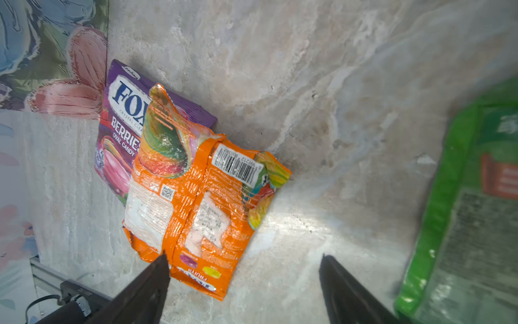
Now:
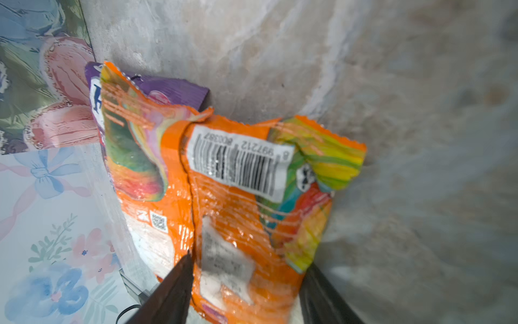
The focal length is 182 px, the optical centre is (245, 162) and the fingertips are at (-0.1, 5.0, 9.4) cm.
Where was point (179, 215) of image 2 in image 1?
[187, 189]
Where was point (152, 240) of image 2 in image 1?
[154, 205]
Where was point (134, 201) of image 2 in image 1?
[152, 175]
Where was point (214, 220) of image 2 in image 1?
[212, 194]
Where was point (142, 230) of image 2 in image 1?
[148, 198]
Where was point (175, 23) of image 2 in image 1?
[204, 72]
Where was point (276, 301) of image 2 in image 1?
[236, 245]
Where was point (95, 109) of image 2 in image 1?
[114, 98]
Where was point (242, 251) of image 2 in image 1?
[225, 213]
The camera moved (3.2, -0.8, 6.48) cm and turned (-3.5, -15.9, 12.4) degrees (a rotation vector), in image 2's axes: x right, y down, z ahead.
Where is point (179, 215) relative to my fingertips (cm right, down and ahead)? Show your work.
Match in image 1: (187, 189)
Lens distortion: small
Corrected for the turn = (187, 189) rotated by (3.5, 15.9, -12.4) degrees = (245, 183)
Parallax in x = 245 − 179 = 66 px
Pixels from centre = 245 − 245 = 0 px
Depth = (focal length × move right − pixels from centre × move ahead) ÷ parallax = (182 × 3.2 − 0 × 6.48) ÷ 66 = (582.4 − 0) ÷ 66 = 582.4 ÷ 66 = 8.8 cm
Right of the camera ≈ -3.2 cm
Down from the camera ≈ 2.4 cm
From the fingertips = (right, down, depth) − fingertips = (-3.2, 2.4, 8.8) − (-0.1, 5.0, 9.4) = (-3.1, -2.6, -0.6) cm
Would the fingertips close on that exact spot? no
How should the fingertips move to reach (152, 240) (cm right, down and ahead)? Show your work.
Match in image 1: (154, 205)
Lens distortion: small
Corrected for the turn = (154, 205) rotated by (3.5, 15.9, -12.4) degrees = (220, 202)
Parallax in x = 220 − 152 = 68 px
Pixels from centre = 220 − 245 = -25 px
Depth = (focal length × move right − pixels from centre × move ahead) ÷ parallax = (182 × 3.2 − (-25) × 6.48) ÷ 68 = (582.4 − (-162)) ÷ 68 = 744.4 ÷ 68 = 10.9 cm
Right of the camera ≈ -5.6 cm
Down from the camera ≈ 4.4 cm
From the fingertips = (right, down, depth) − fingertips = (-5.6, 4.4, 10.9) − (-0.1, 5.0, 9.4) = (-5.5, -0.6, 1.5) cm
Would the fingertips close on that exact spot? no
